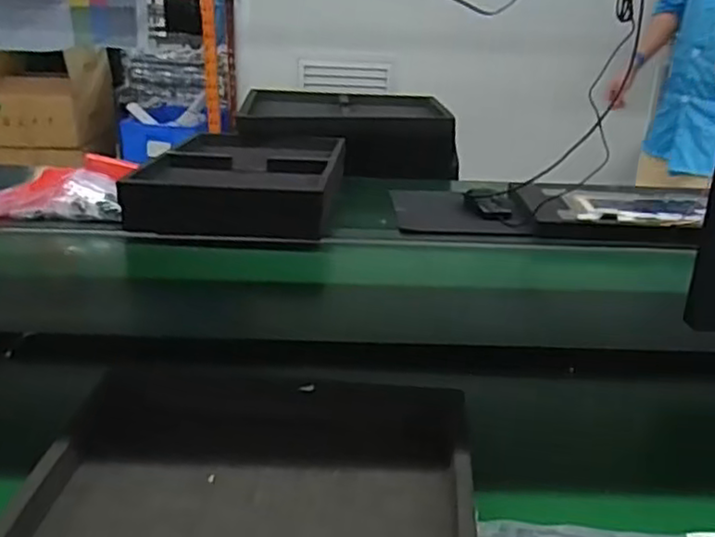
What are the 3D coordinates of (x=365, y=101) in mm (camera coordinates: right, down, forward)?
(17, -370, 1505)

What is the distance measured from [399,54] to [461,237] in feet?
6.612

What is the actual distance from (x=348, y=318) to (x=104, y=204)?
1.346ft

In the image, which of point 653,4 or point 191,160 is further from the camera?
point 653,4

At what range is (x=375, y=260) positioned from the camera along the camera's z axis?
1.021m

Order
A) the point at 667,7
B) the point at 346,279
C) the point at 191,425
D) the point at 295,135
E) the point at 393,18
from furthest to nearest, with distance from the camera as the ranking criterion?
1. the point at 393,18
2. the point at 667,7
3. the point at 295,135
4. the point at 346,279
5. the point at 191,425

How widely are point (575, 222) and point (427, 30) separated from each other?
1.983m

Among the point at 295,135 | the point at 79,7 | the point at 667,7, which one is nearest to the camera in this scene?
the point at 79,7

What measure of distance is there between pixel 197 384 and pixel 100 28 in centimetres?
56.7

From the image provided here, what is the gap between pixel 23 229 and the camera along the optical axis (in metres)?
1.033

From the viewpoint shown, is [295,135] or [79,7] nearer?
[79,7]

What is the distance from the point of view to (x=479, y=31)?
2751mm

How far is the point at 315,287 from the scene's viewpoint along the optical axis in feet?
3.435

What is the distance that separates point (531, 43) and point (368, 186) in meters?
1.728

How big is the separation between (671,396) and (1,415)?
1.047 m

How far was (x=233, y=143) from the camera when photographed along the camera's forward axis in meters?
1.321

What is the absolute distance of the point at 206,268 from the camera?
1.027 metres

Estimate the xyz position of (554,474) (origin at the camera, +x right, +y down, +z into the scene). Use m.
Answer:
(0.254, 0.266, 0.879)

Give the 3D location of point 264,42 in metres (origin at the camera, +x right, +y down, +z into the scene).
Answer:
(-0.383, -0.932, 2.799)

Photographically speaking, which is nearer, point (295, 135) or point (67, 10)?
point (67, 10)

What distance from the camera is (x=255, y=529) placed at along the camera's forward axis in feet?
1.482

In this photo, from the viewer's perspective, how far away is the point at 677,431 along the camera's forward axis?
2.736 feet

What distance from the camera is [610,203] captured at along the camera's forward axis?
1.116m
